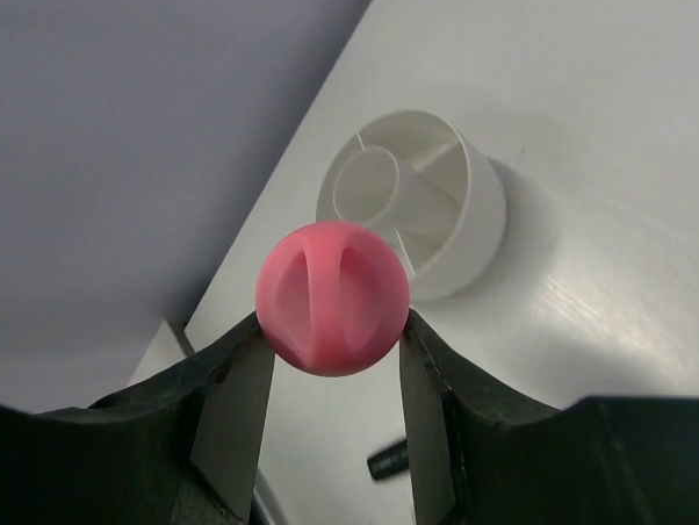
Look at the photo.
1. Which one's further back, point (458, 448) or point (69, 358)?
point (69, 358)
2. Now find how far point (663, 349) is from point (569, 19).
28.6 centimeters
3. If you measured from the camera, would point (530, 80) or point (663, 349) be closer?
point (663, 349)
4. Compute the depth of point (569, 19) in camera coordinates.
39.1 centimeters
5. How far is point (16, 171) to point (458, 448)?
57.2 centimeters
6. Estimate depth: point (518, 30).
42.2 centimeters
